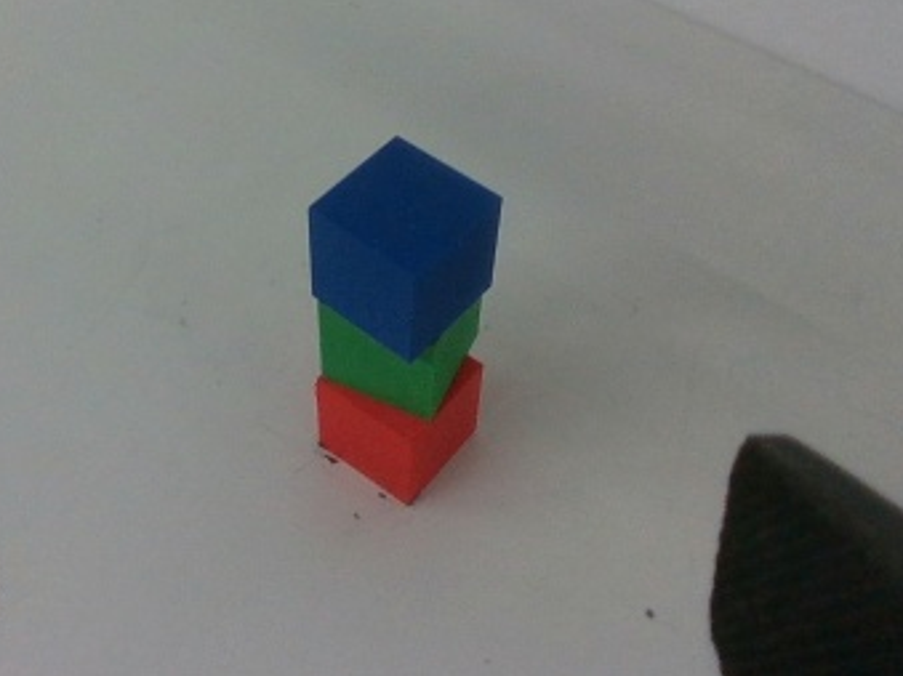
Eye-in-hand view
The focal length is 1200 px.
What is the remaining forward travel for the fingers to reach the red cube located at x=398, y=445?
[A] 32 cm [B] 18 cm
A
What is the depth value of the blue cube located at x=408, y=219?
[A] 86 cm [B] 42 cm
B
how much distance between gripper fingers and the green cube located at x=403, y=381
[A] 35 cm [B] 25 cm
A
